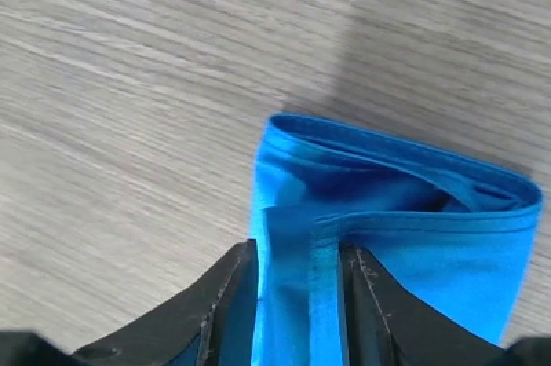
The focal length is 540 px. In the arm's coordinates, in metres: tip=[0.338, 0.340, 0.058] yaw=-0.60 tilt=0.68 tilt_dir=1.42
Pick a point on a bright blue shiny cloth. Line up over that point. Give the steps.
Bright blue shiny cloth: pixel (448, 219)
Spot straight below the gripper: (307, 250)
Gap right in the image ≈ 0.038 m
Gap up in the image ≈ 0.012 m
Image right, in the arm's axes = (cos(yaw), sin(yaw)) = (cos(-0.60), sin(-0.60)) = (0.825, -0.565)
Image up, in the arm's axes = (-sin(yaw), cos(yaw)) = (0.565, 0.825)
Move = gap right × image right + gap up × image up = 0.038 × (0.825, -0.565) + 0.012 × (0.565, 0.825) = (0.038, -0.012) m
New position = tip + move = (0.338, 0.340) + (0.038, -0.012) = (0.376, 0.328) m
Length of the move = √(0.038² + (-0.012)²) = 0.040 m
Already lined up (within 0.02 m)? 0.040 ≥ 0.02, so no
